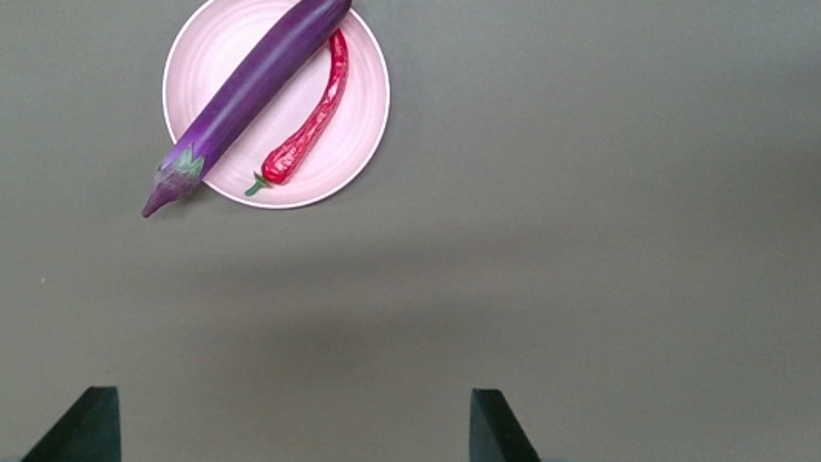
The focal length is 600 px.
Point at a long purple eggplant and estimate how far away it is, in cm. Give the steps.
Pixel: (261, 86)
Endpoints: (225, 83), (258, 113)
Size in the image = √((258 − 225)² + (113 − 83)²) = 45 px
Physical size ≈ 3.5 cm
Distance = focal length × physical size ÷ size in the image = 600 × 3.5 ÷ 45 = 46.7 cm
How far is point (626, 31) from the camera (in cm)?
52.2
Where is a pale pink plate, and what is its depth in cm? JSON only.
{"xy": [224, 49], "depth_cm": 52.9}
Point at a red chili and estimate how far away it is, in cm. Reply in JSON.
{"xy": [312, 118], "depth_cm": 51.7}
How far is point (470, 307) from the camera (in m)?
0.550
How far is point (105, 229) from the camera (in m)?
0.553
